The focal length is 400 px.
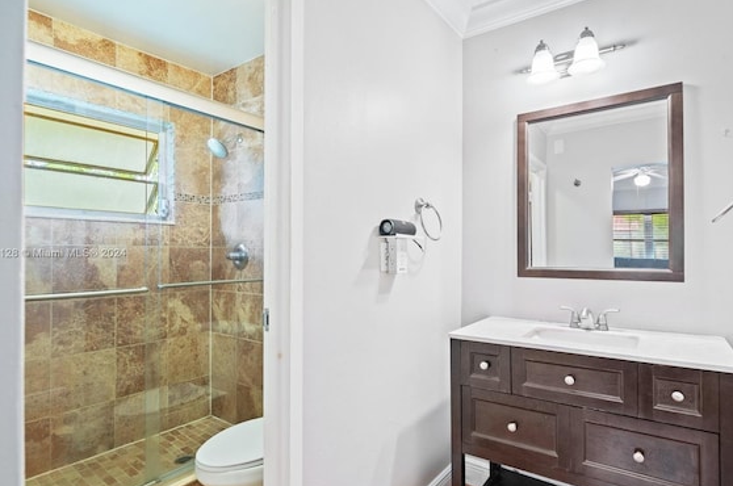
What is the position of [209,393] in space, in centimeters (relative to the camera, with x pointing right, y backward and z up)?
(-103, -263, -99)

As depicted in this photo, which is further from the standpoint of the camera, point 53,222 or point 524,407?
point 53,222

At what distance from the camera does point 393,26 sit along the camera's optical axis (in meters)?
1.72

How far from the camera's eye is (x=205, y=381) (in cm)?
263

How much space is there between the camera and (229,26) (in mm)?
2234

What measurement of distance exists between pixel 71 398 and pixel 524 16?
10.3 ft

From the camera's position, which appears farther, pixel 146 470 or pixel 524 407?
pixel 146 470

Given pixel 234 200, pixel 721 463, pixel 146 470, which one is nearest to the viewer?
pixel 721 463

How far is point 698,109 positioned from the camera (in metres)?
1.66

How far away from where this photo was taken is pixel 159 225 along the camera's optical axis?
251 centimetres

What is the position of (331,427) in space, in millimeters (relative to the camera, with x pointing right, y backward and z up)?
(-119, -1371, -640)

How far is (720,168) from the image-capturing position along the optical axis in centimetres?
161

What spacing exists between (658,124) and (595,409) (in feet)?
4.15

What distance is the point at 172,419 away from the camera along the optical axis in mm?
2421

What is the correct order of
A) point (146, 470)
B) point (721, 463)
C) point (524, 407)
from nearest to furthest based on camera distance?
point (721, 463) → point (524, 407) → point (146, 470)

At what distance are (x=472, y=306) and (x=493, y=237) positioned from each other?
1.32ft

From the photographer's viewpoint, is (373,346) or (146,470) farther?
(146,470)

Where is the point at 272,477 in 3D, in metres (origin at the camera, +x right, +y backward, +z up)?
(-0.29, -1.22, -0.73)

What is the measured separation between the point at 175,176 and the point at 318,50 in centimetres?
152

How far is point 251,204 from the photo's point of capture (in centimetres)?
247

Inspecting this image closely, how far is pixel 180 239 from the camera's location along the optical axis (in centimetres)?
256

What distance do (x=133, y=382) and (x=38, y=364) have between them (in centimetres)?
47

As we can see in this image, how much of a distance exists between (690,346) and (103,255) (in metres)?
2.87
